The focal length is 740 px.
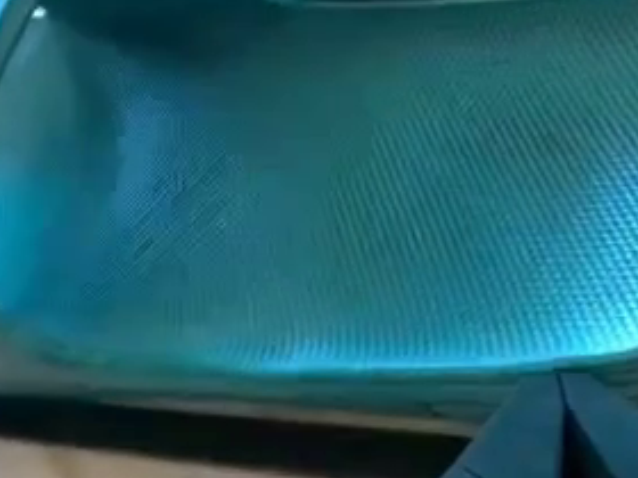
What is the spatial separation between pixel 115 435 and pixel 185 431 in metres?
0.019

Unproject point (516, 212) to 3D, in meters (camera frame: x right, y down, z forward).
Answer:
(0.034, -0.005, 0.126)

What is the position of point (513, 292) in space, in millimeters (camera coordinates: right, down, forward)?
(32, 9, 117)

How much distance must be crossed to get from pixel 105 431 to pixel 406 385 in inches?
3.59

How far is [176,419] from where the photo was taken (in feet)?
0.563

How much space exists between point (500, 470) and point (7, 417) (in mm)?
157

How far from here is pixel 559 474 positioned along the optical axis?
70 millimetres

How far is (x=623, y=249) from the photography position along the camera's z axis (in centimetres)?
11.1

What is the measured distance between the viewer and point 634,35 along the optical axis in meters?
0.131

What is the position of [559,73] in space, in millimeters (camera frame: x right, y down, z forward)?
(46, -32, 137)

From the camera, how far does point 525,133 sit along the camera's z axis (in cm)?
13.4

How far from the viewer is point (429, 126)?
0.147 m

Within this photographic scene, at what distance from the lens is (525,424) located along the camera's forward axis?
0.080 metres

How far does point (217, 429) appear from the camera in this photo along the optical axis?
0.165m

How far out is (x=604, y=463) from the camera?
70mm
